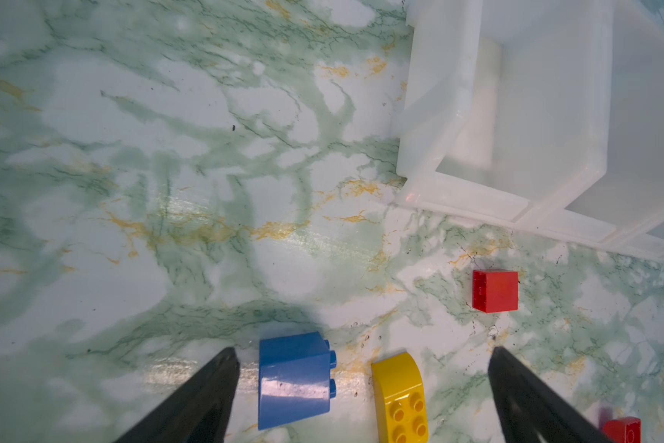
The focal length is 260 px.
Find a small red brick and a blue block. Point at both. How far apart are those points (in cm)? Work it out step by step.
Small red brick: at (494, 291), depth ≈ 22.2 cm
Blue block: at (294, 381), depth ≈ 14.3 cm
Difference in the image plane ≈ 15.4 cm
Depth difference = 22.2 − 14.3 = 7.9 cm
Straight-line distance = √(difference in the image plane² + depth difference²) = √(15.4² + 7.9²) = 17.3 cm
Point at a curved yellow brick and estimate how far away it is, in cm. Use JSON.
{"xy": [400, 401], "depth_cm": 18.1}
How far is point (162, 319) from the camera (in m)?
0.148
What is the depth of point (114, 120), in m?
0.143
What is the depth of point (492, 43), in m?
0.250
